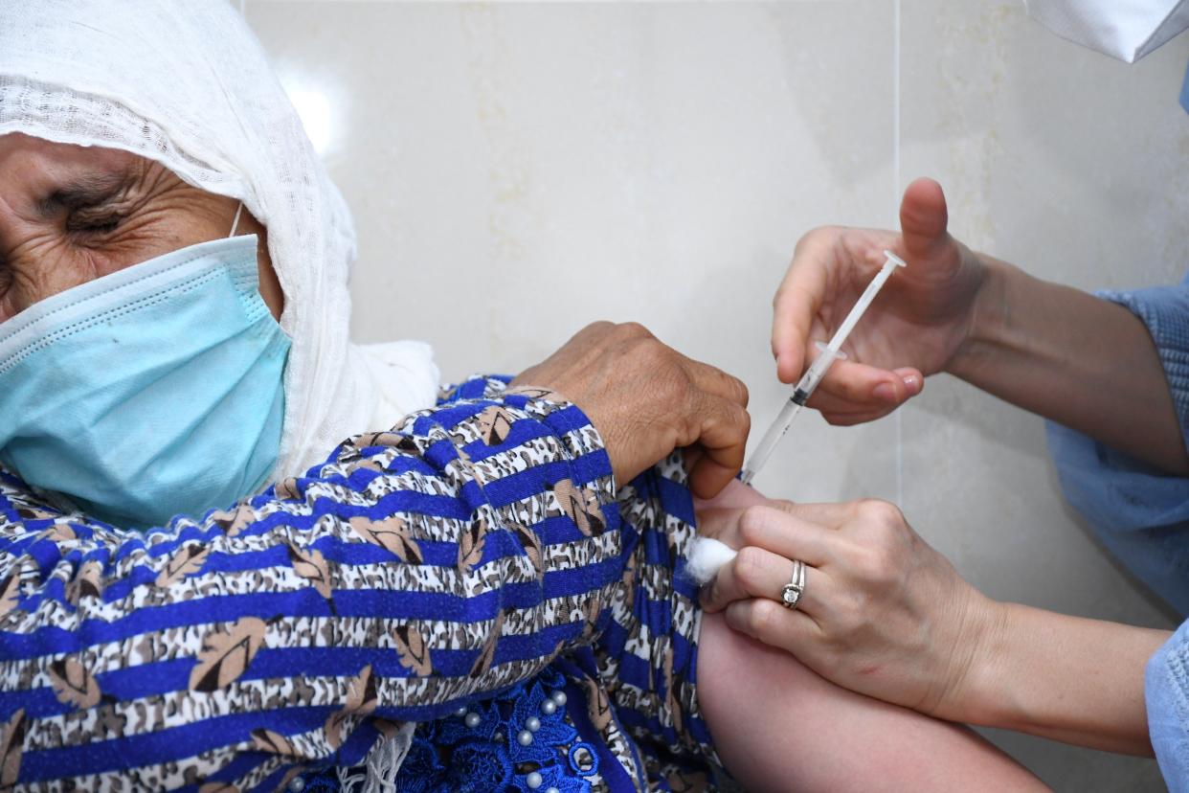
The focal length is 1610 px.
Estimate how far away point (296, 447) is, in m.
0.608
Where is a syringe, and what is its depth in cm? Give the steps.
Position in the image: (818, 370)
Opposite edges: (742, 479), (897, 256)
Size in the image = sqrt((897 - 742)^2 + (479 - 256)^2) = 272 px
Actual size: about 10.8 cm
Distance from the camera = focal length * actual size / size in the image = 1610 * 10.8 / 272 = 63.9 cm
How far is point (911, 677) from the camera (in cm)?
57.9
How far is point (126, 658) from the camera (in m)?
0.472
